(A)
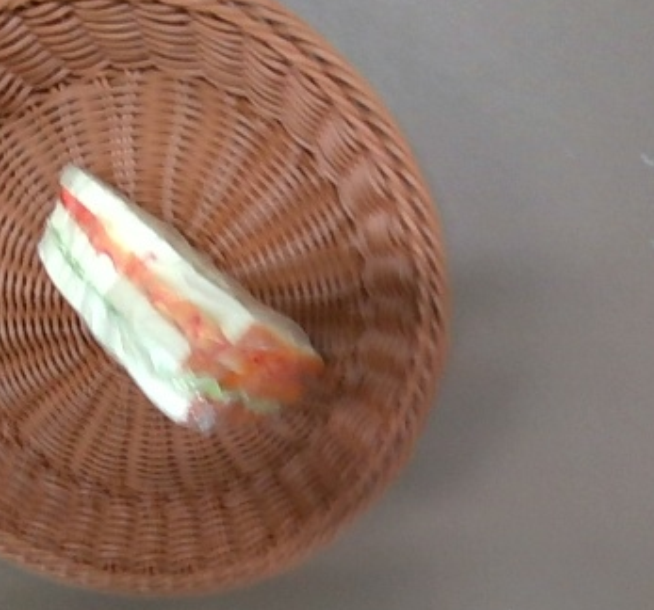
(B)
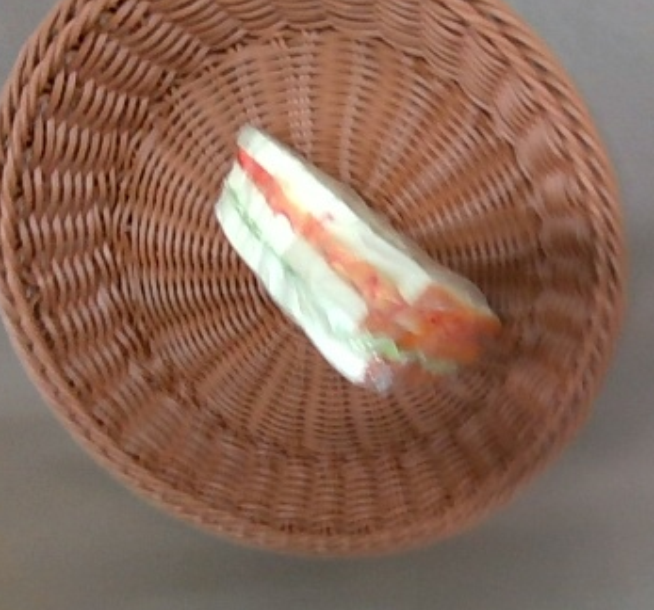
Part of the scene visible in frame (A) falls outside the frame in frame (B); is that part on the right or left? right
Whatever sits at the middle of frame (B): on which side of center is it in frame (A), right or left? left
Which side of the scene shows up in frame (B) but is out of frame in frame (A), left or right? left
